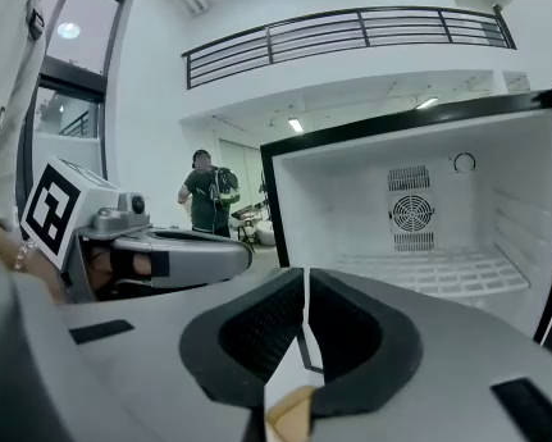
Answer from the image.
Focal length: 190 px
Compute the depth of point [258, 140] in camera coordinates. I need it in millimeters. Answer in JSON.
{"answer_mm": 4867}

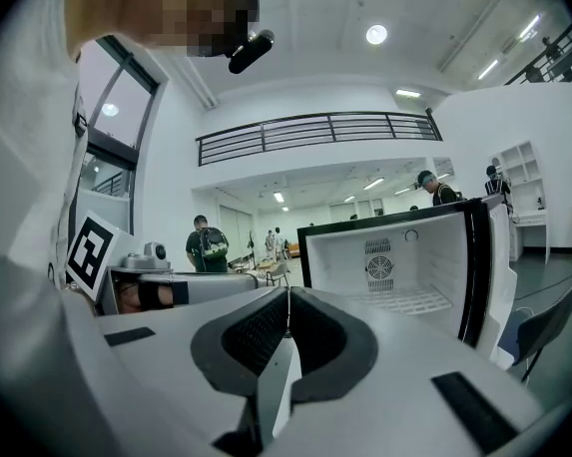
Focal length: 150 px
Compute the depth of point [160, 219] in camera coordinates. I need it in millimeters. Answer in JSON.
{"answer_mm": 2089}

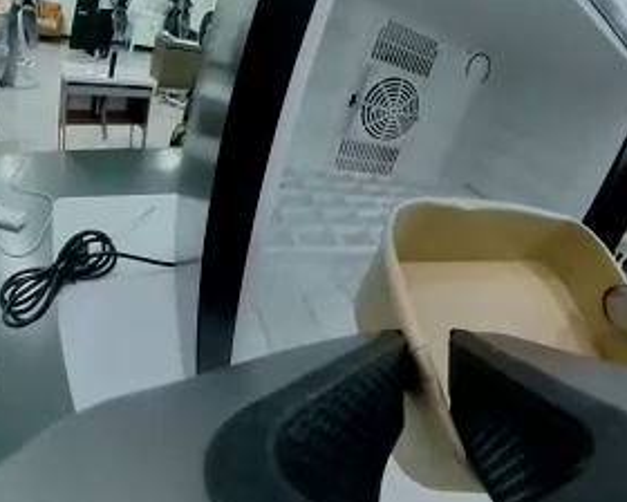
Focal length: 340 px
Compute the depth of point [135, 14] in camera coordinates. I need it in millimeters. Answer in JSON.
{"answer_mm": 3797}

